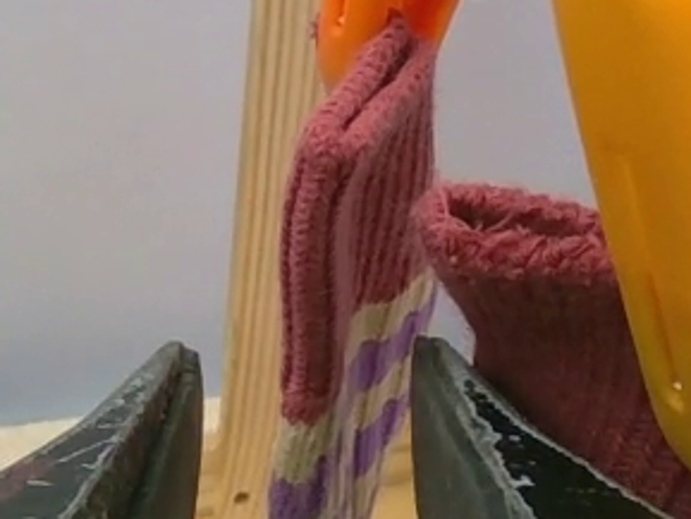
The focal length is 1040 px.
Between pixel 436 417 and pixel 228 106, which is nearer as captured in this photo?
pixel 436 417

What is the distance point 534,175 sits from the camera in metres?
0.74

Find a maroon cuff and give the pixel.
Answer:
(565, 266)

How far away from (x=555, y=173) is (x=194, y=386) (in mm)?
641

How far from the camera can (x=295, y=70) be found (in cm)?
43.7

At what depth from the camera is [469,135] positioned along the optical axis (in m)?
0.71

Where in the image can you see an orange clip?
(661, 166)

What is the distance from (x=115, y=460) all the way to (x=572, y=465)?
0.142ft

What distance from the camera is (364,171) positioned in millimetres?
128

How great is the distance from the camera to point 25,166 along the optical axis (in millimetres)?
624

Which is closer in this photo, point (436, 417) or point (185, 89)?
point (436, 417)

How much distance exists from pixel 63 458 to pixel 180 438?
0.073ft

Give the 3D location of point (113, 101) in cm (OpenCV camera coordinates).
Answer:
(-14.0, -9.6, 61.9)

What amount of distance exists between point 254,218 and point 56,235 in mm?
229

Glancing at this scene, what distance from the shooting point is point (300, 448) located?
0.461 ft

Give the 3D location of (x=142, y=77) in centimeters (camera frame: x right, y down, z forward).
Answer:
(-12.2, -11.0, 61.7)

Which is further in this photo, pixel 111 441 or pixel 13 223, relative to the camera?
pixel 13 223

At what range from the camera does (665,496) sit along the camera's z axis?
0.11 meters

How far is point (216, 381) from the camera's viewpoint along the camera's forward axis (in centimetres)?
72.2
